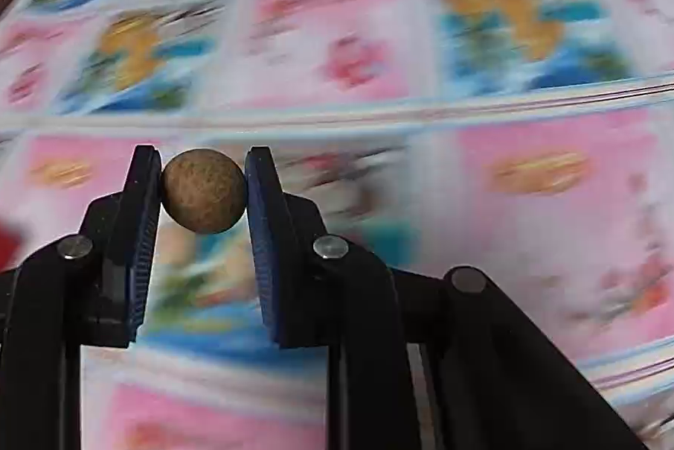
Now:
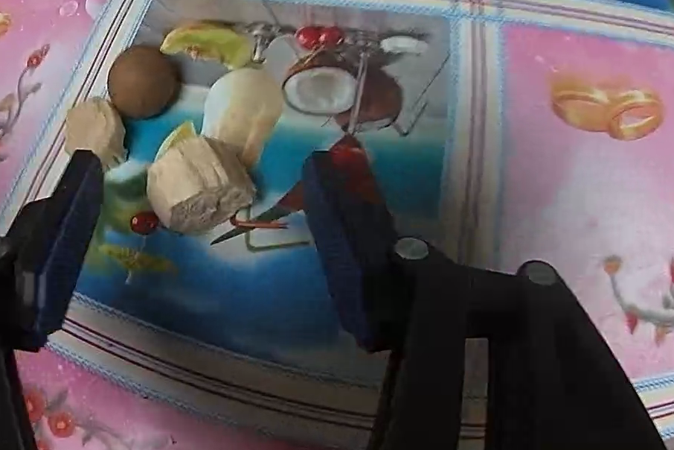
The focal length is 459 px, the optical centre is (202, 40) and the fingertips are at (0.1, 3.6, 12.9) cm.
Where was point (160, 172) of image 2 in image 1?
[227, 264]
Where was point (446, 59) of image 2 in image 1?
[414, 163]
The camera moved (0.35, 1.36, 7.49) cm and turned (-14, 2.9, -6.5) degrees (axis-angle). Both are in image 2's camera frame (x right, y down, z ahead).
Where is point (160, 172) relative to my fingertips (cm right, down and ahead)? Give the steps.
Same point in image 1: (227, 264)
Lens distortion: too large to triangulate
Depth by eye ≈ 12.1 cm
Right of the camera ≈ -1.2 cm
Down from the camera ≈ 3.6 cm
From the fingertips = (right, down, depth) − fingertips = (-1.2, 3.6, 12.1) − (0.1, 3.6, 12.9) = (-1.3, 0.0, -0.8) cm
Between the fingers? yes
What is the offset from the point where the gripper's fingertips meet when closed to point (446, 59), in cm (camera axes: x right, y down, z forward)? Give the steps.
Same point in image 1: (414, 163)
Lens distortion: significant, but it mostly cancels in the depth
Corrected for the turn = (414, 163) rotated by (14, -2.9, 6.5) degrees = (371, 67)
Shift in x = 371 − 446 = -75 px
Pixels from centre = 371 − 202 = 169 px
Depth = (focal length × move right − pixels from centre × move ahead) ÷ shift = (459 × 0.35 − 169 × 7.49) ÷ (-75) = (160.65 − 1265.81) ÷ (-75) = -1105.16 ÷ (-75) = 14.7 cm
Right of the camera ≈ 8.7 cm
Down from the camera ≈ 0.7 cm
From the fingertips = (right, down, depth) − fingertips = (8.7, 0.7, 14.7) − (0.1, 3.6, 12.9) = (8.6, -2.9, 1.8) cm
Between the fingers? no
